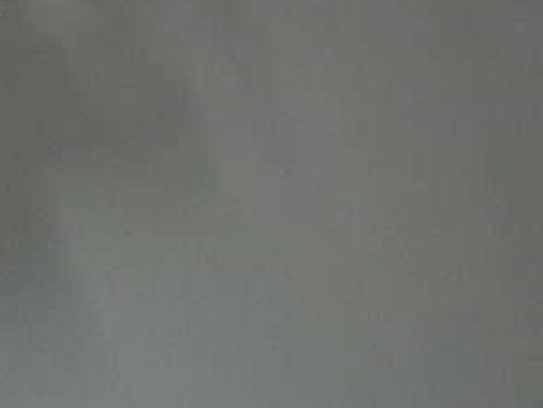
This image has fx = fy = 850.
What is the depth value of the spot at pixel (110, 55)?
15.1 inches
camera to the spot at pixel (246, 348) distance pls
15.5 inches
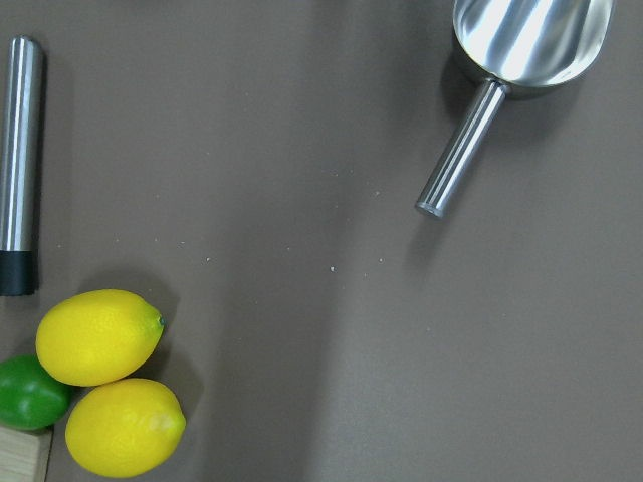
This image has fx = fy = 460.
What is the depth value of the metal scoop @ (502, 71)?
11.9 inches
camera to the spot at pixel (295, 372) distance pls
13.9 inches
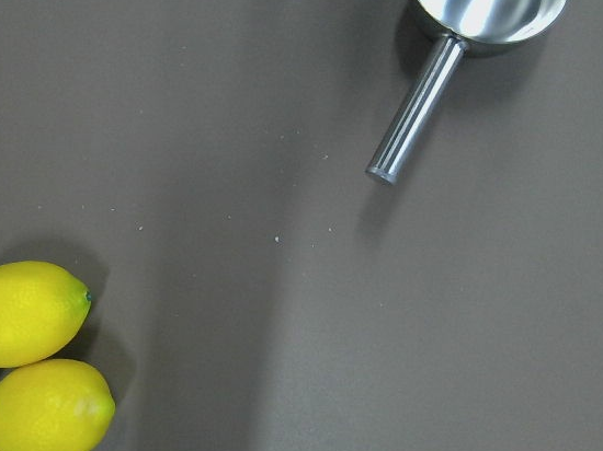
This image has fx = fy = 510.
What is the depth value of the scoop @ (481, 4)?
12.4 inches
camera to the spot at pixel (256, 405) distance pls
14.0 inches
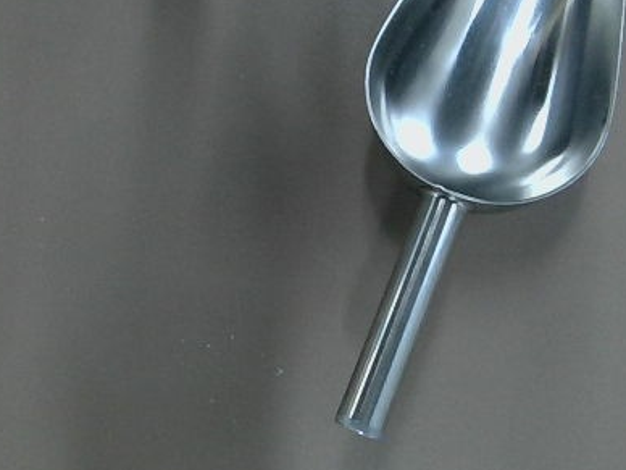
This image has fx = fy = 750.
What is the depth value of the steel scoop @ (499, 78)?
12.1 inches
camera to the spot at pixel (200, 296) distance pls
13.1 inches
